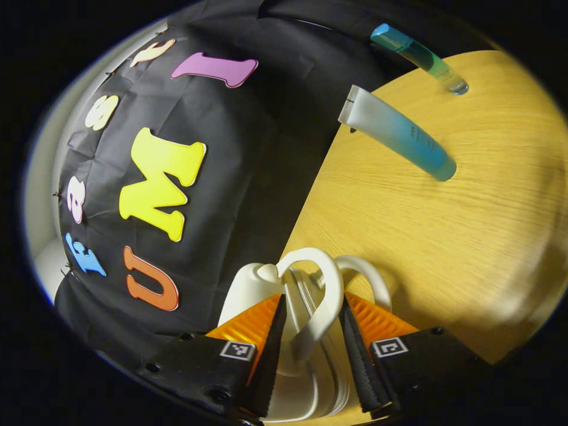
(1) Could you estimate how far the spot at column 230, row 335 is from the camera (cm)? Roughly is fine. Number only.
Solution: 8
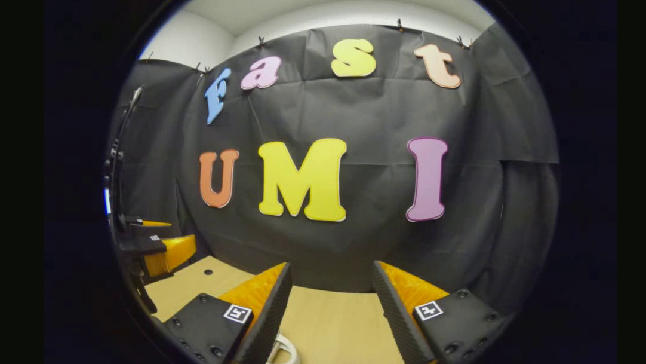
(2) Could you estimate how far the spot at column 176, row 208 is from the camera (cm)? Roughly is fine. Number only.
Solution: 90
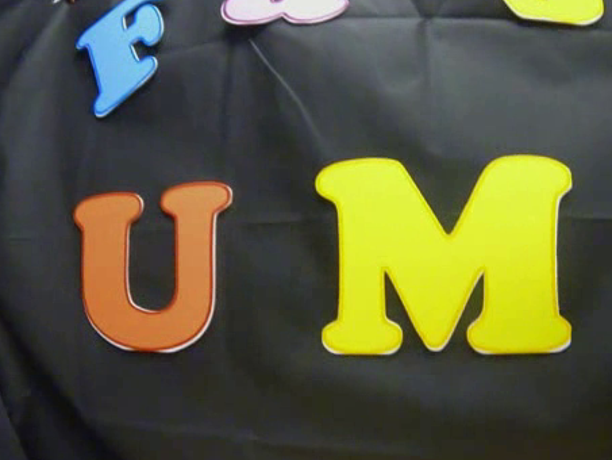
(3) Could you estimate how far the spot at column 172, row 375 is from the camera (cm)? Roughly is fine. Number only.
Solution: 61
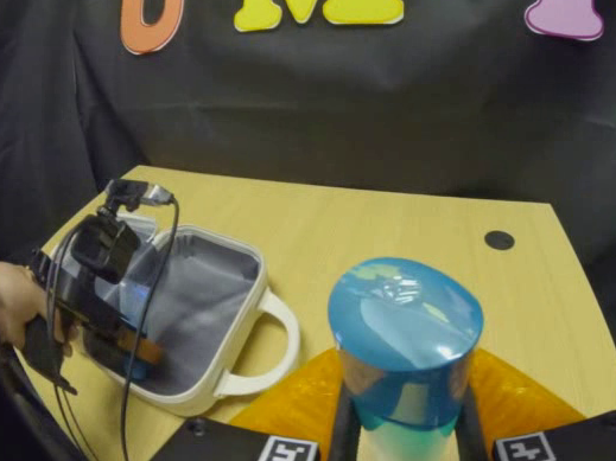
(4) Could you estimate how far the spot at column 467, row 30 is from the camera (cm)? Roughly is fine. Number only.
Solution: 53
